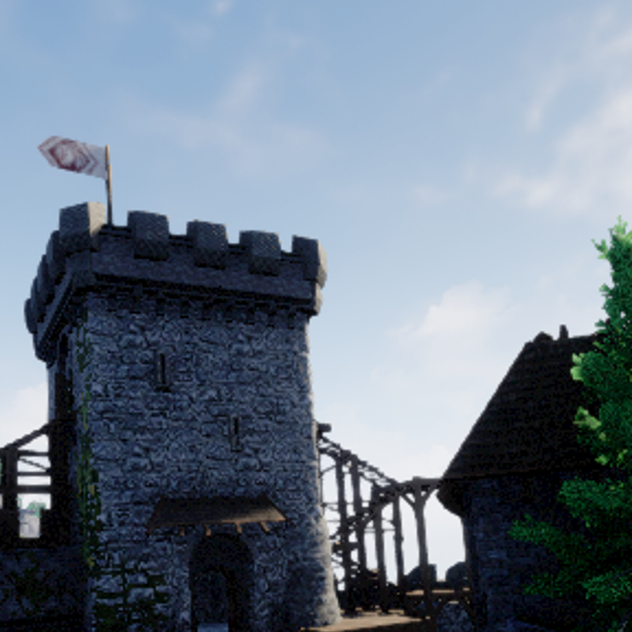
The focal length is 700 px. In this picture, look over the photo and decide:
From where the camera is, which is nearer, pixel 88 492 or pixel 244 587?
pixel 88 492

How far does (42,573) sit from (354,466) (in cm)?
1687

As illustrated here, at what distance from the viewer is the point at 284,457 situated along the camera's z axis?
1162 inches

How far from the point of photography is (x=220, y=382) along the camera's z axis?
2925 cm

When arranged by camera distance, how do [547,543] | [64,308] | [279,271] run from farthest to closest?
[279,271] → [64,308] → [547,543]

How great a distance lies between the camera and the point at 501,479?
14.7 m

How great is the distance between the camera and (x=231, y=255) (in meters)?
31.0

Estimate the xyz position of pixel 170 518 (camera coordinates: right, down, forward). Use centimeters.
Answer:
(-559, 779, 2563)

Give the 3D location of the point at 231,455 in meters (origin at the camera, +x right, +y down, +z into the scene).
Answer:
(-3.52, 5.86, 28.36)

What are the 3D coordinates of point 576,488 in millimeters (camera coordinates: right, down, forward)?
(4043, 2731, 10802)

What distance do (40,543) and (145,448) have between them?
5.69 meters

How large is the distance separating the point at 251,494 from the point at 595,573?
18.9 metres

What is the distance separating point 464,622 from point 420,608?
2953 mm

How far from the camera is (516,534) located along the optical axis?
11713 mm

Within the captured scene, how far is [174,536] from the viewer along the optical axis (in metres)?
26.0

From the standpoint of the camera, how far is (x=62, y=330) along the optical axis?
31.7 meters

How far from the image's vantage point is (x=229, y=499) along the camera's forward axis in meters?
27.6

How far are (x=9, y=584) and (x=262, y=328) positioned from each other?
48.0ft

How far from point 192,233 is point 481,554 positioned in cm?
2013

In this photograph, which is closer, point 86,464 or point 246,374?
point 86,464

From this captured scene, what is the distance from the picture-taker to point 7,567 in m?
24.4

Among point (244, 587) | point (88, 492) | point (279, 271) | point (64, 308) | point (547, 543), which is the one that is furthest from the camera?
point (279, 271)

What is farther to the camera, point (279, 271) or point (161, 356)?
point (279, 271)
